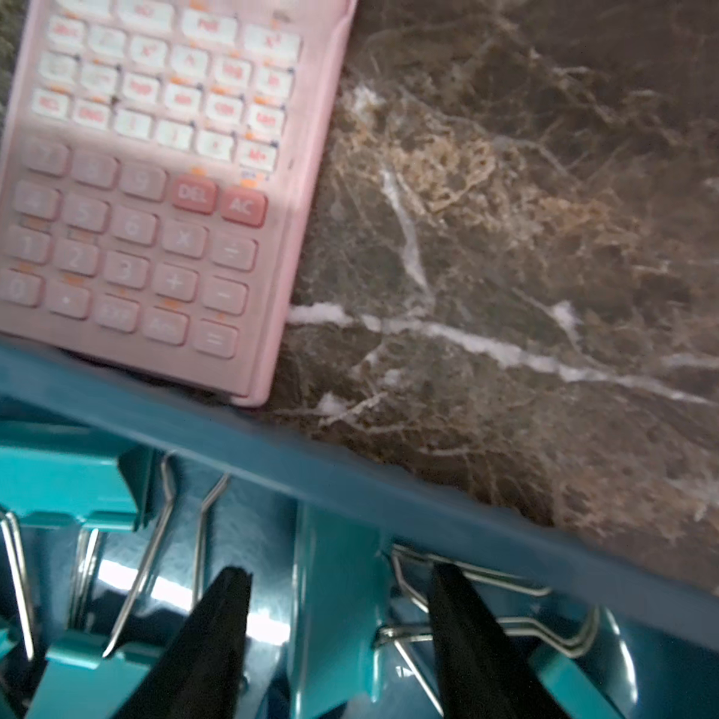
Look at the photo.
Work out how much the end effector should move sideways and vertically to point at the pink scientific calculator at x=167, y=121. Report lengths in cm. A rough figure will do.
Left by 4 centimetres, up by 9 centimetres.

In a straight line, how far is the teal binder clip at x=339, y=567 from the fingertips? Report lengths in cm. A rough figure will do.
1 centimetre.

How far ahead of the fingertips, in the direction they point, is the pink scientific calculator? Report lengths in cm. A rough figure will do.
5 centimetres.

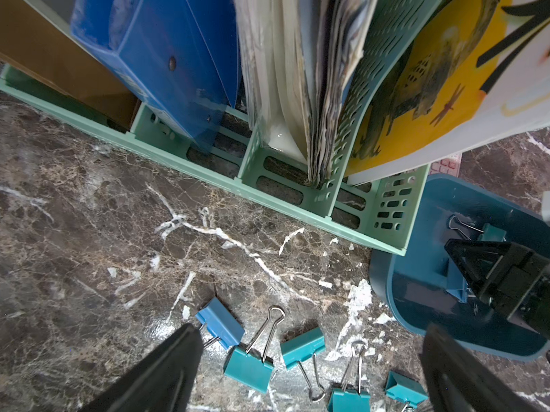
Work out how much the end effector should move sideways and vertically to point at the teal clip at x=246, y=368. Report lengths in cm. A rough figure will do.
Left by 7 centimetres, down by 17 centimetres.

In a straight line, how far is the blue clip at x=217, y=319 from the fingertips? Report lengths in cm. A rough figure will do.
18 centimetres.

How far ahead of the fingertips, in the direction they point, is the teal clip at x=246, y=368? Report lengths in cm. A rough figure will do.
9 centimetres.

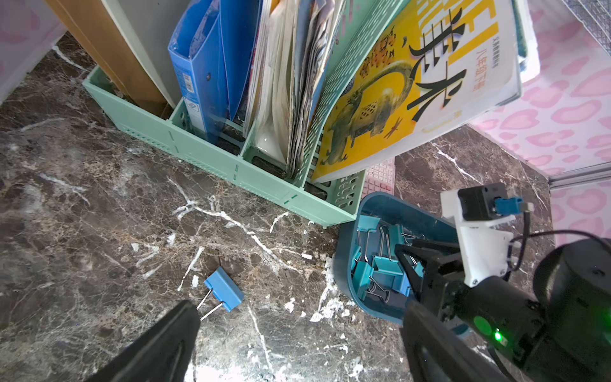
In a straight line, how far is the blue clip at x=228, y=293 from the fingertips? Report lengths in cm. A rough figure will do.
21 centimetres.

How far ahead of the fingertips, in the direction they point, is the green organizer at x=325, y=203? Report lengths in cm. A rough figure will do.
17 centimetres.

